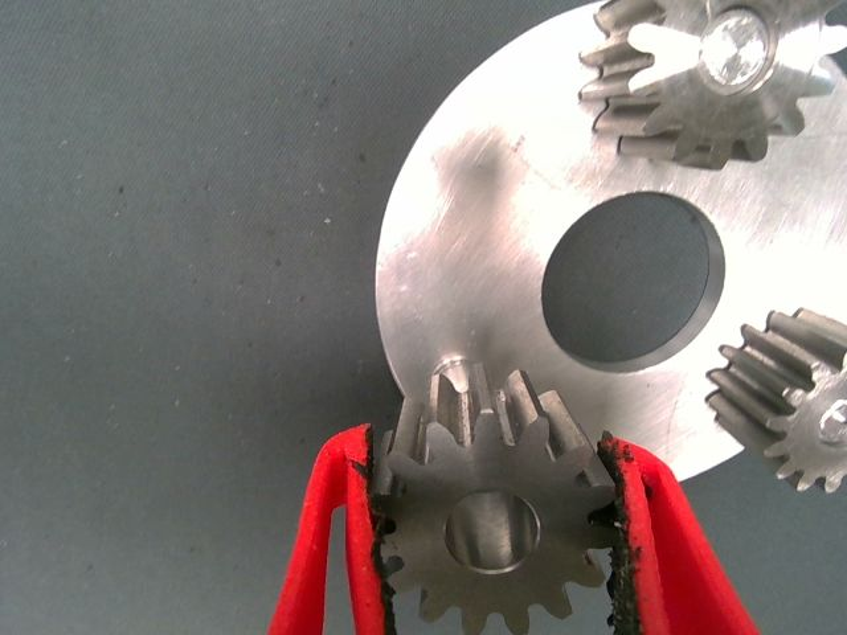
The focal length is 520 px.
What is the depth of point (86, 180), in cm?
12.6
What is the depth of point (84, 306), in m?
0.137
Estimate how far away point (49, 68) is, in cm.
11.7
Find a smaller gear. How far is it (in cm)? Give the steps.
Pixel: (490, 483)
Opposite edges: (375, 499), (612, 499)
Size in the image = 612 - 375 = 237 px
Real size ≈ 3.8 cm
Depth = focal length · real size / size in the image = 520 · 3.8 / 237 = 8.3 cm
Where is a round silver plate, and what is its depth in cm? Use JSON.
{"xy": [507, 166], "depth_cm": 12.6}
